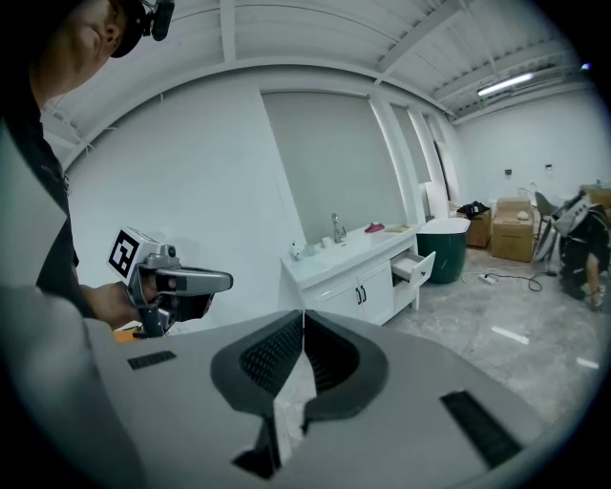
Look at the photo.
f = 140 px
Question: What depth would a depth sensor at the camera report for the point at (312, 159) (m)? A rough figure will do. Answer in a sentence.
Answer: The point at (312, 159) sits 1.3 m from the camera.

Question: From where this photo was taken, how far away is the point at (226, 244) (m)? A rough figure will do. Answer in a sentence.
Answer: The point at (226, 244) sits 1.0 m from the camera.

Question: How far off is the point at (218, 296) from whoever took this picture (m)? A rough figure will do. Answer in a sentence.
Answer: In camera coordinates, the point at (218, 296) has a depth of 1.0 m.

Question: What is the distance between the camera and the point at (438, 215) (m)? A rough figure will do. Answer in a sentence.
Answer: By my estimate, the point at (438, 215) is 2.1 m from the camera.

Question: Any idea how far the point at (351, 133) is from the point at (312, 159) (m)? A rough figure will do. Answer in a sentence.
Answer: The vector from the point at (351, 133) to the point at (312, 159) has a length of 0.7 m.

Question: i need the depth for the point at (351, 133)
[m] A rough figure will do. Answer in a sentence.
Answer: The distance between the lens and the point at (351, 133) is 1.5 m.

Question: Is it the point at (333, 159) or the point at (196, 278) that's closer to the camera? Answer in a sentence.
Answer: Between the point at (333, 159) and the point at (196, 278), the lens is nearest to the point at (196, 278).

